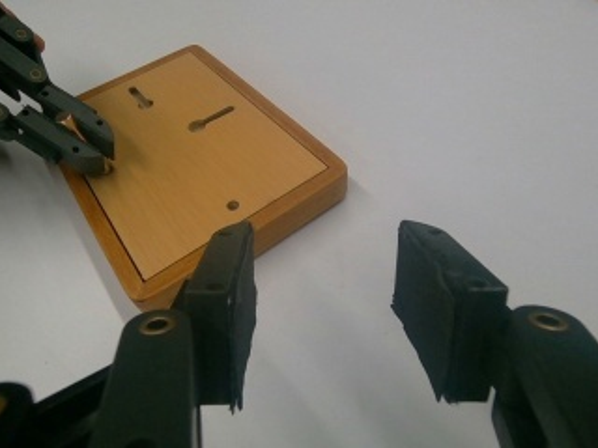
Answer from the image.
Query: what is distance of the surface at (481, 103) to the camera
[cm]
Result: 26.4 cm.
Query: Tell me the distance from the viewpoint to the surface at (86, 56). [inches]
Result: About 13.1 in.
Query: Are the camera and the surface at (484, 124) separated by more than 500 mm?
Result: No
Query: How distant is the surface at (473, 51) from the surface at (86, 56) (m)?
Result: ~0.308 m
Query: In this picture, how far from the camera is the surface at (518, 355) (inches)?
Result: About 2.5 in.
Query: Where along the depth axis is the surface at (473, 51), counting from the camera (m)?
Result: I'd estimate 0.300 m.
